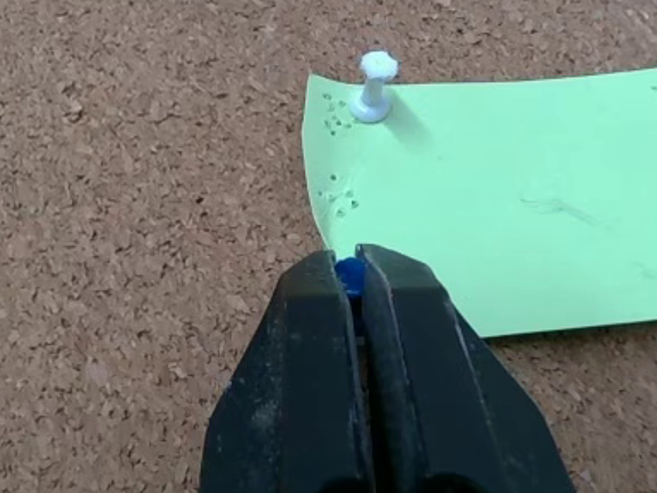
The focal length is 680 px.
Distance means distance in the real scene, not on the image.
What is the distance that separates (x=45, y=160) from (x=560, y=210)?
9.1cm

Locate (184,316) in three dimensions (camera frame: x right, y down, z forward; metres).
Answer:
(-0.023, 0.011, 0.107)

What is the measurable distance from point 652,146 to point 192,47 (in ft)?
0.291

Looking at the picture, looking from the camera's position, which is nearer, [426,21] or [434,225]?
[434,225]

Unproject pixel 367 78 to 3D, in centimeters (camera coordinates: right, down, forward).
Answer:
(0.7, -2.9, 11.6)

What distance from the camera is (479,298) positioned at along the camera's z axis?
0.111 m

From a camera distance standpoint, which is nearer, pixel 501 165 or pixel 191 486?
pixel 191 486

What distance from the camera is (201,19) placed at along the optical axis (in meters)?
0.135

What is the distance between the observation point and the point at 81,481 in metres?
0.096

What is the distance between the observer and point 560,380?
0.106 meters

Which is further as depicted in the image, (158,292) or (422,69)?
(422,69)

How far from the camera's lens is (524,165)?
4.81 inches

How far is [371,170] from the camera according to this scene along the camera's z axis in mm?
120

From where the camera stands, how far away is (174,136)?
12.2 centimetres

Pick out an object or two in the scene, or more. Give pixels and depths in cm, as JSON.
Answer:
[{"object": "green note", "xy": [549, 208], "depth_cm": 11.9}]

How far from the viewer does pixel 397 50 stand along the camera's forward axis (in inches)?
5.26

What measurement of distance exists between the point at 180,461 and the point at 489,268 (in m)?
0.057

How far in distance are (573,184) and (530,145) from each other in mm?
10
